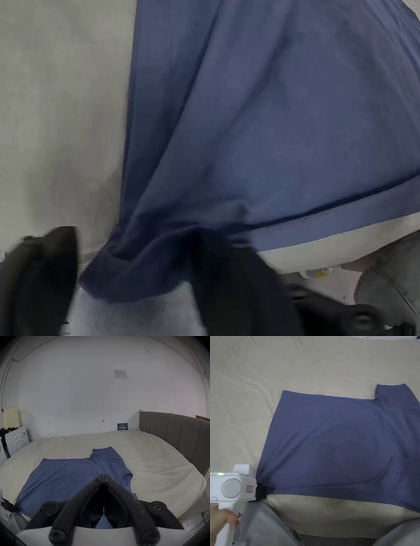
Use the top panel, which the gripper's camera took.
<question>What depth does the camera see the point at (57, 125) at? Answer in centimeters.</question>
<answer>The camera is 9.9 centimeters from the point at (57, 125).</answer>
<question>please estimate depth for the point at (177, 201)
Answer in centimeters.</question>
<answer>Depth: 14.4 centimeters.</answer>
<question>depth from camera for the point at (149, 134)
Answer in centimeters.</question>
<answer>Somewhere near 11.6 centimeters.</answer>
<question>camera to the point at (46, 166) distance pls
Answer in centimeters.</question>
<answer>9.6 centimeters from the camera.</answer>
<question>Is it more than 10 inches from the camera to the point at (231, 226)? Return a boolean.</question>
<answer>False</answer>
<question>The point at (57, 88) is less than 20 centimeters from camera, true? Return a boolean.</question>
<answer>True</answer>
